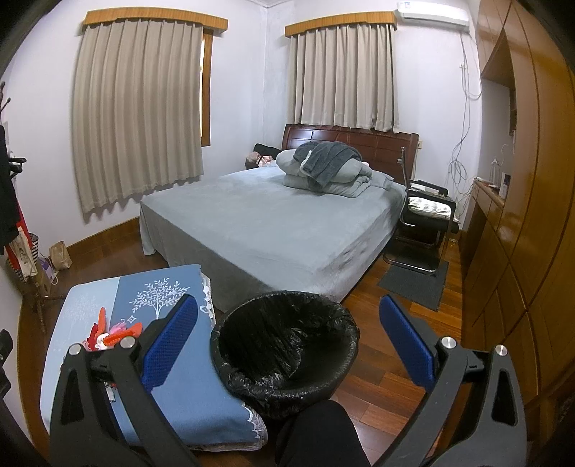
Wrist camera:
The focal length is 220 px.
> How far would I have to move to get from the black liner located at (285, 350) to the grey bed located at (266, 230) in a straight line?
I'd say 0.66 m.
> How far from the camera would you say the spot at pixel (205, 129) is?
Roughly 2.42 m from the viewpoint.
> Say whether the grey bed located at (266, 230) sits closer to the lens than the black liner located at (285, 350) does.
no
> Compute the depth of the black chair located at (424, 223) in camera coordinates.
I'd estimate 1.42 m.
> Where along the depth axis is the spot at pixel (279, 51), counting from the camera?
Maybe 2.48 m.
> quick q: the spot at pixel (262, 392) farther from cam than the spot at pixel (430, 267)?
no
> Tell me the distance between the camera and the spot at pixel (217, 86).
It's 2.31 m away.
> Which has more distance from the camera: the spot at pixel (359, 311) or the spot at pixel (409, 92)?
The spot at pixel (409, 92), by depth.
